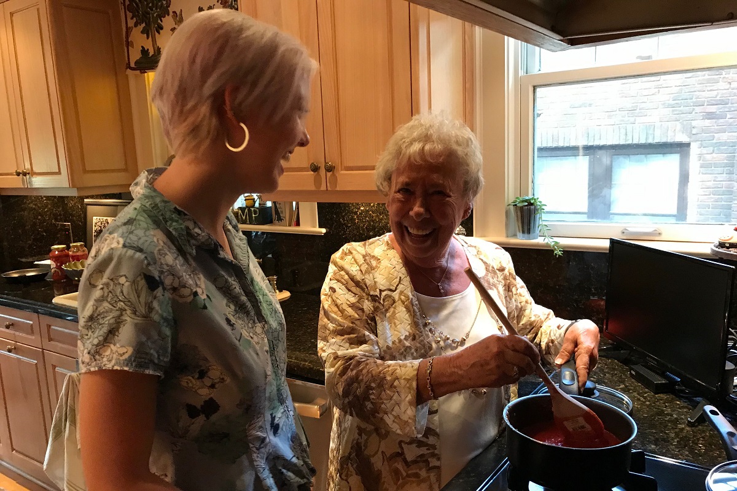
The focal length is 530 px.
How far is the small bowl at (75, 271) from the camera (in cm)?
287.9
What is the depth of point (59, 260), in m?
2.947
